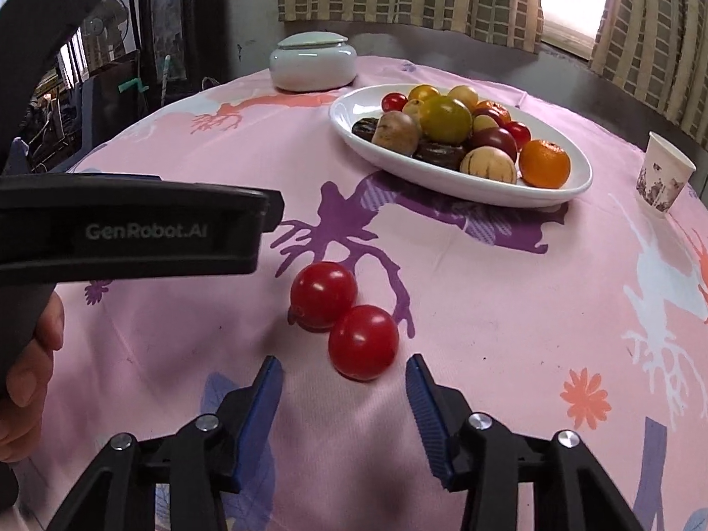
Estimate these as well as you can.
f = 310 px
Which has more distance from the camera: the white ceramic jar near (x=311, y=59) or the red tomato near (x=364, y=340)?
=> white ceramic jar
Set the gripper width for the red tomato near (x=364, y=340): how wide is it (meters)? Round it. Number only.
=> 0.03
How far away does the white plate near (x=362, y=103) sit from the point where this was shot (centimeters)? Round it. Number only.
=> 30
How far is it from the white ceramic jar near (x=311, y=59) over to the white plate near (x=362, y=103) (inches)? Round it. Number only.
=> 6
